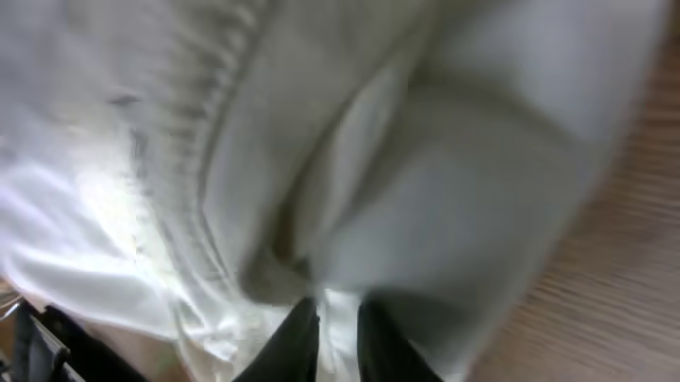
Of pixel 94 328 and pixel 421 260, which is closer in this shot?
pixel 421 260

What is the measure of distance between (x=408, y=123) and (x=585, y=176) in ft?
0.124

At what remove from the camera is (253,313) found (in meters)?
0.109

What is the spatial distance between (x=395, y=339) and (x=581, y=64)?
0.062 meters

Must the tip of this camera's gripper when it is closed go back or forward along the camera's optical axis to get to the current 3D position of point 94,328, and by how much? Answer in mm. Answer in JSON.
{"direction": "forward", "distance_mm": 251}

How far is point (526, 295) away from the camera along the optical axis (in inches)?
3.44

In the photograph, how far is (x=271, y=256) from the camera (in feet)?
0.322

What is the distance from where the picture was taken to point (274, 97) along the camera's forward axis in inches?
3.15

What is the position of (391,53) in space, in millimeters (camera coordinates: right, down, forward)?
(11, -27, 68)

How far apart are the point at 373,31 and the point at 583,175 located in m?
0.052

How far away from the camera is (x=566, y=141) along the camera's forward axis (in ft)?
0.224

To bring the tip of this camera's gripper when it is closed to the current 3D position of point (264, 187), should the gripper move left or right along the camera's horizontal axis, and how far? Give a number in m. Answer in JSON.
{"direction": "left", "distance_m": 0.019}

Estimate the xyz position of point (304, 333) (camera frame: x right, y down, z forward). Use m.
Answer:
(-0.007, 0.030, 0.071)

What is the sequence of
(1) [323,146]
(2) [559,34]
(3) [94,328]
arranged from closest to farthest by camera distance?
(2) [559,34]
(1) [323,146]
(3) [94,328]

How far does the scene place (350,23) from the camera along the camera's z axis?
6.9 centimetres

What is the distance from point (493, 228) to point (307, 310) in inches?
1.89

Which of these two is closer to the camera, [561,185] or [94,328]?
[561,185]

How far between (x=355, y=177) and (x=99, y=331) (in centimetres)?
37.8

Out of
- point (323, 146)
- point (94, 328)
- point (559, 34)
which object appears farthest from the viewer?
point (94, 328)

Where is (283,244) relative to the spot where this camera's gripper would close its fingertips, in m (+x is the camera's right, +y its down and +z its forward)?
(-0.015, -0.020, 0.002)

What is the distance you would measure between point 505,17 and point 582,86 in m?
0.019

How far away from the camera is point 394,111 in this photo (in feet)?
0.241

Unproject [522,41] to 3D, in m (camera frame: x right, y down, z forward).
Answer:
(0.034, -0.027, 0.063)

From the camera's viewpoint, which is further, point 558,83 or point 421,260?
point 421,260

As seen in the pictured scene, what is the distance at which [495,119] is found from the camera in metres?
0.070

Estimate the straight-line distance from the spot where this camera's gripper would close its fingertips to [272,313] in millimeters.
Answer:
23

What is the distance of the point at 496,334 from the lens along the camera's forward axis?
0.096m
